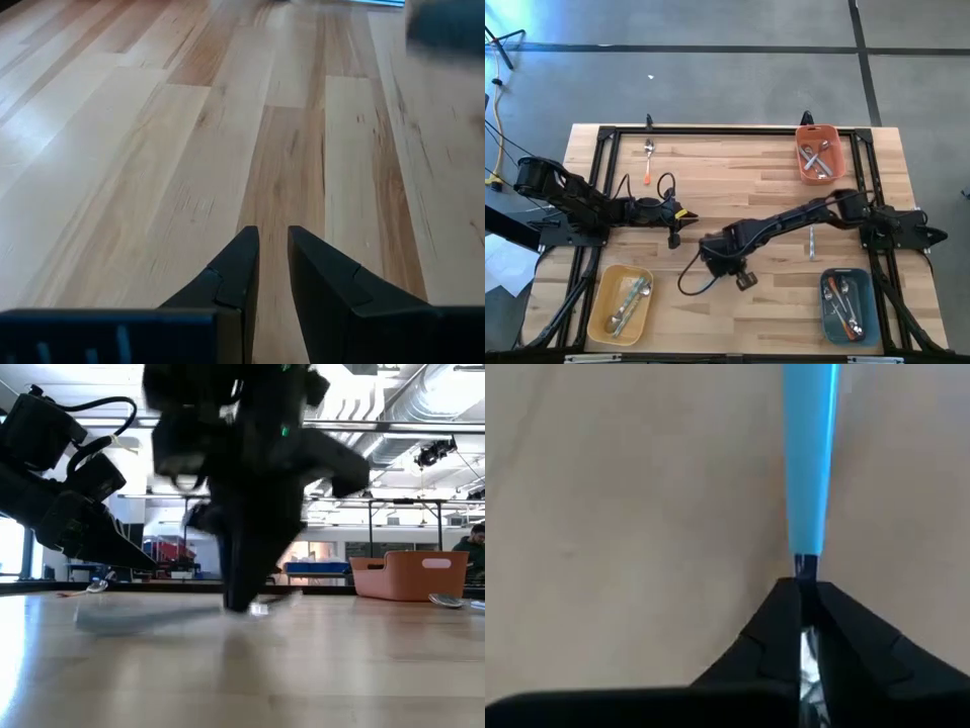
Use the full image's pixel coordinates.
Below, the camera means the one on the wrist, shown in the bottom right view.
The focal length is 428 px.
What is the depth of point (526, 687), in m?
0.129
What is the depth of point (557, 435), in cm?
11.9
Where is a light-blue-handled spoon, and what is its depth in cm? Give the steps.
Position in the image: (815, 419)
Opposite edges: (784, 434), (831, 437)
Apparent span = √((831 - 784)² + (437 - 434)²) = 47 px
Real span ≈ 1.2 cm
Distance = focal length · real span / apparent span = 428 · 1.2 / 47 = 10.9 cm
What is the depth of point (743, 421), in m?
0.115
